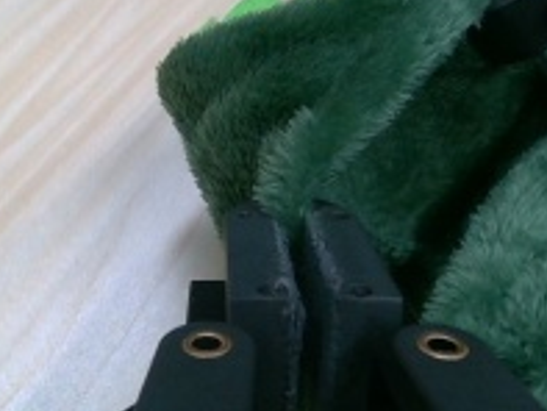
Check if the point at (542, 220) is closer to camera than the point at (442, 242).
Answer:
yes
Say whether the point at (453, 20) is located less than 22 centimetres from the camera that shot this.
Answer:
yes
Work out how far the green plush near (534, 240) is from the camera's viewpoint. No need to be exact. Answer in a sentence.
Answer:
The green plush near (534, 240) is at a depth of 11 centimetres.
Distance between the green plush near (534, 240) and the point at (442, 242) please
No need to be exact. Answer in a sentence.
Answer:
The vector from the green plush near (534, 240) to the point at (442, 242) has a length of 5 centimetres.
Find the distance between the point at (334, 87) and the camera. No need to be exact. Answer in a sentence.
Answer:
Measured from the camera, the point at (334, 87) is 10 centimetres away.
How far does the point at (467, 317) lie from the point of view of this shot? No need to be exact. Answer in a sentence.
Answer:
Relative to the camera, the point at (467, 317) sits at a depth of 10 centimetres.
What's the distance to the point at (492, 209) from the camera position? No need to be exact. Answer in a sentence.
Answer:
Measured from the camera, the point at (492, 209) is 12 centimetres away.
